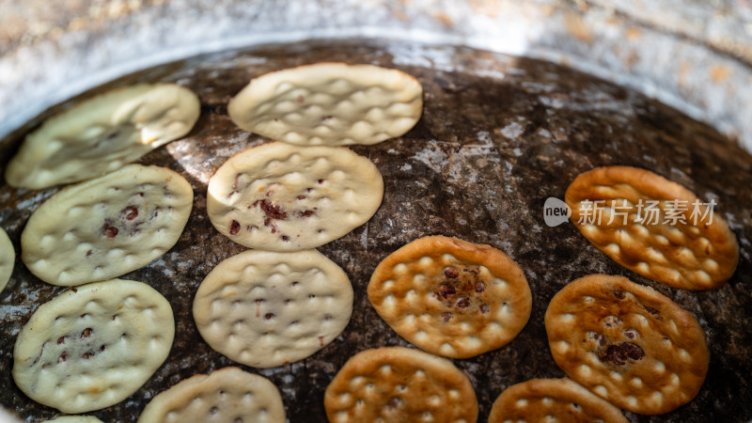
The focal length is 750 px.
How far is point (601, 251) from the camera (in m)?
0.38
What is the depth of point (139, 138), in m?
0.43
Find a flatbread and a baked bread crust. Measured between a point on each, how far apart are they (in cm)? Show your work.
Flatbread: pixel (329, 104), depth ~ 44.4 cm
Baked bread crust: pixel (650, 238), depth ~ 38.9 cm
Offset across the image ~ 18.6 cm
Depth offset = 44.4 - 38.9 = 5.5 cm
Straight-line distance = sqrt(offset across the image**2 + depth offset**2) = sqrt(18.6**2 + 5.5**2) = 19.4 cm
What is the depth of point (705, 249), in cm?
38.8
